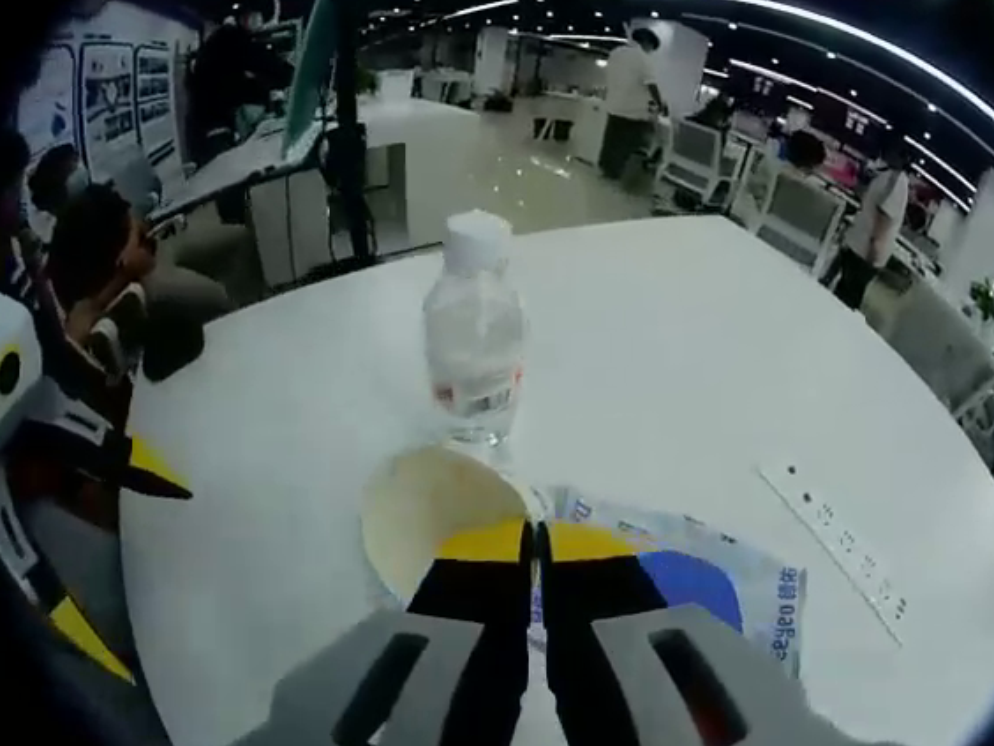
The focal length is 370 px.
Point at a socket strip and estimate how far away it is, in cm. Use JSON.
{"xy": [802, 496], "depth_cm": 27.8}
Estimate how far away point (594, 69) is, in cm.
366.8
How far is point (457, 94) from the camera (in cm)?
415.2
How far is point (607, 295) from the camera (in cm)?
46.5
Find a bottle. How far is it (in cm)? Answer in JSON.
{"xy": [474, 311], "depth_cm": 19.8}
